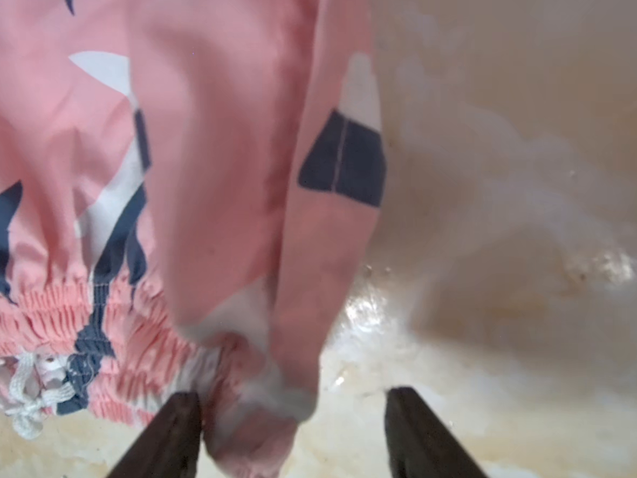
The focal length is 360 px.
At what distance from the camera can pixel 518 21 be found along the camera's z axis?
89 millimetres

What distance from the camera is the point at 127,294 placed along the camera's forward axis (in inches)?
4.98

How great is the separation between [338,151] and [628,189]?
0.070 meters

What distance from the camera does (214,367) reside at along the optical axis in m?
0.092

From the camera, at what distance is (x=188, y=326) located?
3.72 inches

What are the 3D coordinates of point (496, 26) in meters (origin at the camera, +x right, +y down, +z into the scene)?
(0.043, -0.049, 0.091)

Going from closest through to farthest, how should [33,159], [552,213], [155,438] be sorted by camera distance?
[155,438] < [552,213] < [33,159]

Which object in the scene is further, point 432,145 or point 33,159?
point 33,159

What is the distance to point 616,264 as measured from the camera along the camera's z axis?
100 millimetres

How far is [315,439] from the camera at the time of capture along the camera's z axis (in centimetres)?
14.8

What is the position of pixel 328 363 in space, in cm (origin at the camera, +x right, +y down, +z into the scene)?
(0.3, 4.1, 13.5)

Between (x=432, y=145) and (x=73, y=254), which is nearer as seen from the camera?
(x=432, y=145)

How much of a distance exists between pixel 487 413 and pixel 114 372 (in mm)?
135

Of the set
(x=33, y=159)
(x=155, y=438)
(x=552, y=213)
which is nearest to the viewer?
(x=155, y=438)

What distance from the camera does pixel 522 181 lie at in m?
0.100

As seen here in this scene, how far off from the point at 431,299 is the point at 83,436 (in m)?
0.202

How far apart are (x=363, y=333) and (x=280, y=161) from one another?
0.064 m

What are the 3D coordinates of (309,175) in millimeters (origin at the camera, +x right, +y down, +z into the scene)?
(-3, -15, 91)

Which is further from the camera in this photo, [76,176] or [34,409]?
[34,409]

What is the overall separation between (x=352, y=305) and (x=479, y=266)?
0.040 meters

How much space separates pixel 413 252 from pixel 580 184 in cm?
4.4

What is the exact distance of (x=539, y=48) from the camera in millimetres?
90

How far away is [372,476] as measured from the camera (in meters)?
0.144
